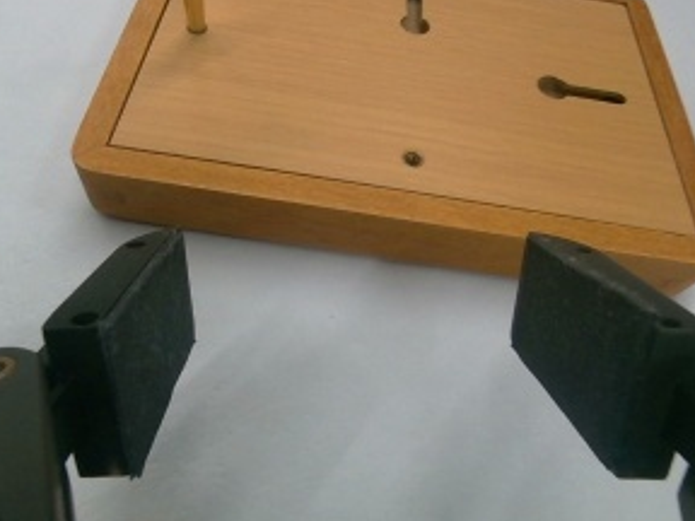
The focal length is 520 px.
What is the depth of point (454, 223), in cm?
12.9
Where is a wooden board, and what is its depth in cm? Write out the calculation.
Position in the image: (310, 126)
Endpoints: (101, 82), (694, 146)
Span in the image = sqrt((694 - 101)^2 + (146 - 82)^2) = 596 px
Physical span: about 17.1 cm
Distance from the camera = focal length * physical span / span in the image = 520 * 17.1 / 596 = 14.9 cm
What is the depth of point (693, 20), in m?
0.222
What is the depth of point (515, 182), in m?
0.138
